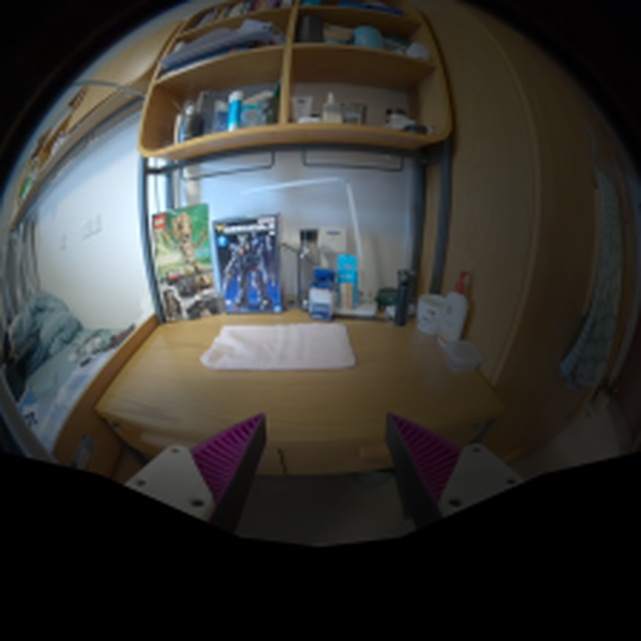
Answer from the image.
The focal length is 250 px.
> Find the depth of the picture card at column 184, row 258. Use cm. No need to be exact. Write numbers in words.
Sixty-eight centimetres
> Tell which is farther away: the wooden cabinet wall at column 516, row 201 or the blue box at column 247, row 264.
The blue box
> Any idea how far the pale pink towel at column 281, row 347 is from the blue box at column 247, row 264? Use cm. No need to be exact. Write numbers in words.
Twenty-eight centimetres
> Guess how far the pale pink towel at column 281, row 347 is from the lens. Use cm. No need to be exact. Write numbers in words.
Sixty centimetres
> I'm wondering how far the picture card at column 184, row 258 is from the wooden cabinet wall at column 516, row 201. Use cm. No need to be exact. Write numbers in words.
Eighty-nine centimetres
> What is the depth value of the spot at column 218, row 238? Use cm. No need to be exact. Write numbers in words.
Sixty-six centimetres
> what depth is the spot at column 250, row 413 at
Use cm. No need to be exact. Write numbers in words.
Forty-two centimetres
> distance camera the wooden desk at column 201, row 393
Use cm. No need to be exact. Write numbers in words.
Forty-six centimetres
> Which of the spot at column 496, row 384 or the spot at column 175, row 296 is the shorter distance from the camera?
The spot at column 496, row 384
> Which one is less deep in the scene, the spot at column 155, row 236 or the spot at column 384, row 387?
The spot at column 384, row 387
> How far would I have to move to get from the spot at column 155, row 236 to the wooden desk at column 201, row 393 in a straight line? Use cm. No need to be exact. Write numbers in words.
Fifty-two centimetres
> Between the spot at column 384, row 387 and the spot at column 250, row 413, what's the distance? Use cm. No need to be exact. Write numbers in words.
Twenty-seven centimetres
